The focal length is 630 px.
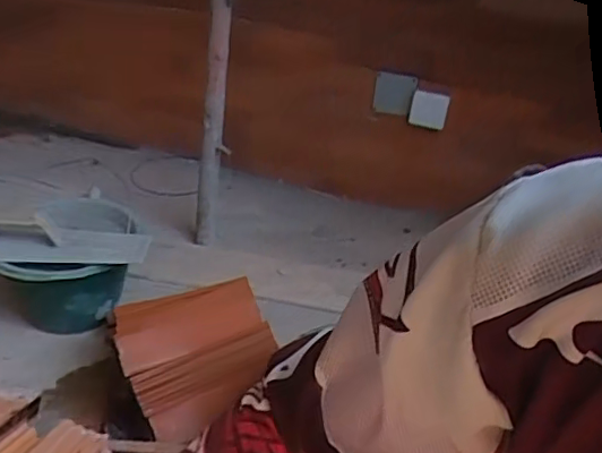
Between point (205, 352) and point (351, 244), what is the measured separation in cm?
64.2

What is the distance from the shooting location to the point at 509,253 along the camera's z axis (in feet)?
0.897

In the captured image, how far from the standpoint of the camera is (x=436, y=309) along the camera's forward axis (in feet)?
1.037

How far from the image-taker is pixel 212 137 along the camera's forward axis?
1.339m

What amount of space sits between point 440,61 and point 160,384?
95.7 centimetres

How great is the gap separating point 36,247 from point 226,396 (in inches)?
16.63

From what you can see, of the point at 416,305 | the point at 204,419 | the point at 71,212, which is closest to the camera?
the point at 416,305

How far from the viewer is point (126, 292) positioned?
1.290 meters

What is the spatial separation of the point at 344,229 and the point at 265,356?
2.053 feet

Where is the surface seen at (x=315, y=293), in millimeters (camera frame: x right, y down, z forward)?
(31, 149, 1387)

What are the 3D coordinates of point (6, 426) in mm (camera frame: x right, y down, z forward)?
(-363, 246, 775)

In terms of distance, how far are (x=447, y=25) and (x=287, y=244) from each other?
24.40 inches

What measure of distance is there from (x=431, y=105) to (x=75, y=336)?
957 millimetres

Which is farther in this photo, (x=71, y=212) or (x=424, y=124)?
(x=424, y=124)

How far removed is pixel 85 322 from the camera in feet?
3.909

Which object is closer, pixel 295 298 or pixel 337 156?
pixel 295 298

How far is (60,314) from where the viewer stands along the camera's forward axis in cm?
114.4

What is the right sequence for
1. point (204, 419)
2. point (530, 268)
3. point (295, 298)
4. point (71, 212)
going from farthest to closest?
point (295, 298) > point (71, 212) > point (204, 419) > point (530, 268)

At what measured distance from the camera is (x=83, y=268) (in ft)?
3.518

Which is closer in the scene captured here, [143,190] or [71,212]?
[71,212]

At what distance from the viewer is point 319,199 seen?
5.364 feet

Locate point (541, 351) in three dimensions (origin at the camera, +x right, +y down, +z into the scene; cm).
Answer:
(10.2, 5.3, 26.7)

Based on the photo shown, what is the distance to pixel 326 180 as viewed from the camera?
5.529 feet
